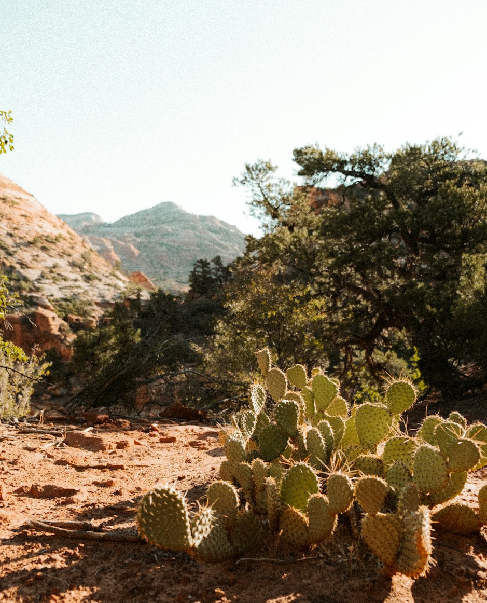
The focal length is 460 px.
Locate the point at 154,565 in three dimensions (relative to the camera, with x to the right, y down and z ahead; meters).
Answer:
(-0.40, 1.20, 2.09)

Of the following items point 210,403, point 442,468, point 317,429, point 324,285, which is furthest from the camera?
point 324,285

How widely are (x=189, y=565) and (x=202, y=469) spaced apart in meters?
1.68

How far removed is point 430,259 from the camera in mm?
9501

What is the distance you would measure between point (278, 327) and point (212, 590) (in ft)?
22.2

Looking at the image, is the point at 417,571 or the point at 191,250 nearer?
the point at 417,571

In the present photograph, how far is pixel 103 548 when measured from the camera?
2.24 meters

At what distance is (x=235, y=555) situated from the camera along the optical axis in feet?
6.98

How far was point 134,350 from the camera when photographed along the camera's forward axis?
31.4 ft

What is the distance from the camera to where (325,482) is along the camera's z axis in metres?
2.67

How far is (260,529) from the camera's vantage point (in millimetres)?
2230

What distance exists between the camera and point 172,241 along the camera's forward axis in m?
79.7

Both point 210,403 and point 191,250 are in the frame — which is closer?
point 210,403

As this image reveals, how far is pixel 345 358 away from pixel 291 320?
1.93 meters

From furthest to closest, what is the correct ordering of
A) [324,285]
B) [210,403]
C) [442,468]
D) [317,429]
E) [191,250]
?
[191,250] > [324,285] > [210,403] > [317,429] > [442,468]

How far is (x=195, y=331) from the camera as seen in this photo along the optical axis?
20182mm

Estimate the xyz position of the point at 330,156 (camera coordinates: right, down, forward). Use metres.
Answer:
(2.14, -3.58, 11.39)

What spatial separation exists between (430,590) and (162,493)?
119 centimetres

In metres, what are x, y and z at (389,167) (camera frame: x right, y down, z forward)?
(3.47, -3.18, 10.92)

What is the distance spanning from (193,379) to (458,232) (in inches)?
252

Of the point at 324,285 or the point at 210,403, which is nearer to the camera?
the point at 210,403

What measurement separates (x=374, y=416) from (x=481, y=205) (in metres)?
8.00

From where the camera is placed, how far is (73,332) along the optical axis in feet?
63.6
